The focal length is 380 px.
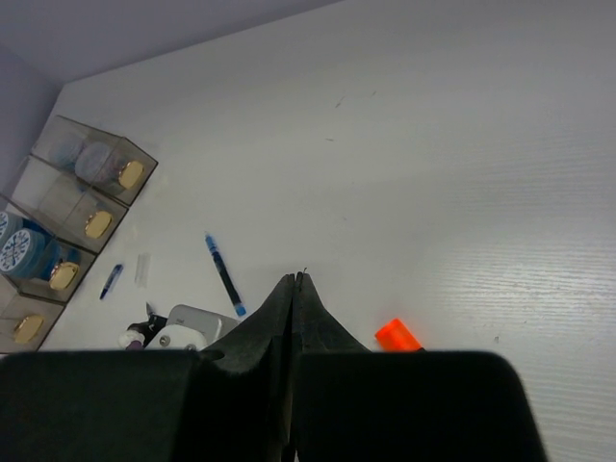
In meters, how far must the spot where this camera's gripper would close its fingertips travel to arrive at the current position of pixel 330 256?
0.236

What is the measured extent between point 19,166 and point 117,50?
0.300m

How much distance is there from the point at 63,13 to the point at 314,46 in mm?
460

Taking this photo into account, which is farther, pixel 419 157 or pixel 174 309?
pixel 419 157

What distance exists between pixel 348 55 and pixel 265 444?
0.506 meters

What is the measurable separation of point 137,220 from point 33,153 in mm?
255

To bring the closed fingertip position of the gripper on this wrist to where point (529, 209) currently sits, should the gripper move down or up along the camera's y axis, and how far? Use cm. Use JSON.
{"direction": "up", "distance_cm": 4.0}

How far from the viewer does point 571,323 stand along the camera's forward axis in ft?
0.917

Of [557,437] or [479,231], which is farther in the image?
[479,231]

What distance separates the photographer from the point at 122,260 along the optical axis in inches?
20.01

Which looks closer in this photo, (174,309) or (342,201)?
(174,309)

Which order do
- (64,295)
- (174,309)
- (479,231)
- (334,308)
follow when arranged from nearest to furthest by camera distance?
1. (174,309)
2. (479,231)
3. (334,308)
4. (64,295)

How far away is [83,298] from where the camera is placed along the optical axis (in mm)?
510

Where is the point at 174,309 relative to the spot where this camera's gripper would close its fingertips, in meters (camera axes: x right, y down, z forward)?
(-0.068, 0.022, 0.057)

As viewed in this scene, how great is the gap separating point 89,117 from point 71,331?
416 mm

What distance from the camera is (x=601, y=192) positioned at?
1.006 feet

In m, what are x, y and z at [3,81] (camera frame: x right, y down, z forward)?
(-0.592, -0.294, 0.726)

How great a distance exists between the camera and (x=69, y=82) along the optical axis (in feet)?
2.626

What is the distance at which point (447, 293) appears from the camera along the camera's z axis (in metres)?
0.324

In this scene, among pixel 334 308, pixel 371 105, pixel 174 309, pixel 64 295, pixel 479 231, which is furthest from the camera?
pixel 64 295

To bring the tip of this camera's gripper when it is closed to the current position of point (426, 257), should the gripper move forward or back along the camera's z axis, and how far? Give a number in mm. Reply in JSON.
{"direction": "forward", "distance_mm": 194}

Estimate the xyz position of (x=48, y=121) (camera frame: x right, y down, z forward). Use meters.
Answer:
(-0.540, -0.231, 0.776)

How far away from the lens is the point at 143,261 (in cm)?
49.2

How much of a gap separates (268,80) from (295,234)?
25.4 cm

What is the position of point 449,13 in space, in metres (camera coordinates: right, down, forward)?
(0.167, -0.262, 0.449)

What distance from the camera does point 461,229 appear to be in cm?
34.1

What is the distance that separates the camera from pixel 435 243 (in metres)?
0.346
